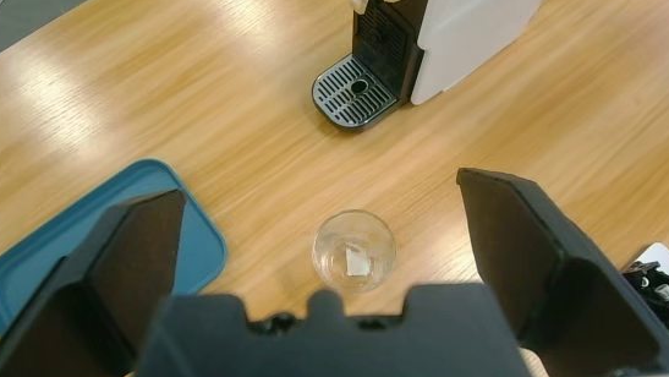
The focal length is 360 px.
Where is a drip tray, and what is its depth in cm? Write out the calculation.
Pixel: (351, 97)
Edge pixels: (329, 119), (373, 75)
Size in pixels = √((373 - 329)² + (119 - 75)²) = 62 px
True size ≈ 7.5 cm
Distance from the camera = focal length · true size / size in pixels = 360 · 7.5 / 62 = 43.5 cm
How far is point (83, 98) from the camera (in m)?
0.458
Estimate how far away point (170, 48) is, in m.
0.475
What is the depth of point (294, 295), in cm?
37.8
